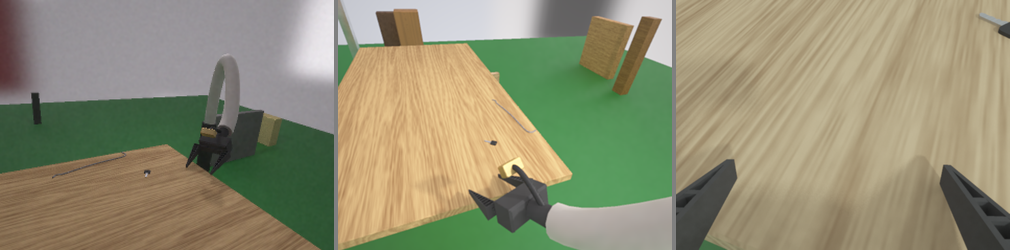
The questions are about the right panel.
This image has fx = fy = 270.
distance left right from fingers to the key? Answer: 0.125 meters to the right
Along the tool's pointing axis, how far past the tip is the key? Answer: 0.126 meters
